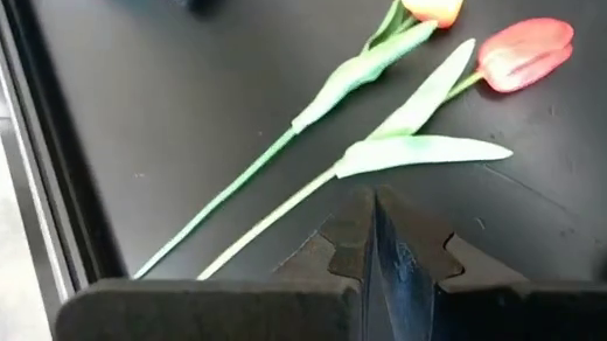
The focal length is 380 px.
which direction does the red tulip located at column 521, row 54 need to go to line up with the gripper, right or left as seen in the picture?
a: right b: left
b
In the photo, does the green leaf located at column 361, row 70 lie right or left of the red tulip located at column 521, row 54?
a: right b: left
b
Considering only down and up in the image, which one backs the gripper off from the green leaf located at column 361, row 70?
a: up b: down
b
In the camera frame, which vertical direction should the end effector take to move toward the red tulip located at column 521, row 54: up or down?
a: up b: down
a
